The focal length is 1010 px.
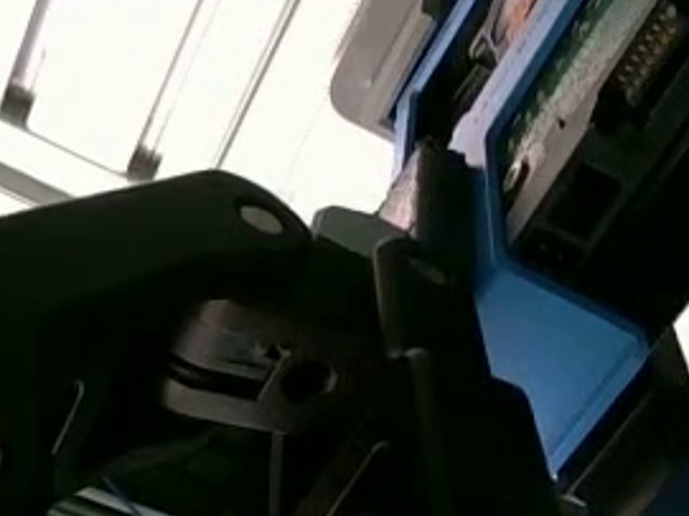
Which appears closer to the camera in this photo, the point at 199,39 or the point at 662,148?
the point at 662,148

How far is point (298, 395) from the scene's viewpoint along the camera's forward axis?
0.112 meters

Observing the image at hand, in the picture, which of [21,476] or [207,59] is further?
[207,59]

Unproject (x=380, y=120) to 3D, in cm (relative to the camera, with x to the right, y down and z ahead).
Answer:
(1.1, -3.9, 28.9)

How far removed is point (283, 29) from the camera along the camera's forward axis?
0.947ft

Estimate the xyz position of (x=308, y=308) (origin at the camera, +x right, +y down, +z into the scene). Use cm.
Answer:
(-0.4, 0.6, 11.0)

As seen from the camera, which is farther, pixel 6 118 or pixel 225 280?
pixel 6 118

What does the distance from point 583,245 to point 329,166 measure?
0.185 meters

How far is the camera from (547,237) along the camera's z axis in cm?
12.7

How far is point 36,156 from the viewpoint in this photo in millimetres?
314

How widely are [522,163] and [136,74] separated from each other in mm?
184

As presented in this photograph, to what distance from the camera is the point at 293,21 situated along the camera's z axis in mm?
287

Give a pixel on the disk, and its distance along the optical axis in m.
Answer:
(636,26), 0.119 m

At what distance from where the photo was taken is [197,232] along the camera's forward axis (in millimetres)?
105

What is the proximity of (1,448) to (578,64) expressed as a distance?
0.301ft

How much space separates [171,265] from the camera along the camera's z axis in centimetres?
9.9

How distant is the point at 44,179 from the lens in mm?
318
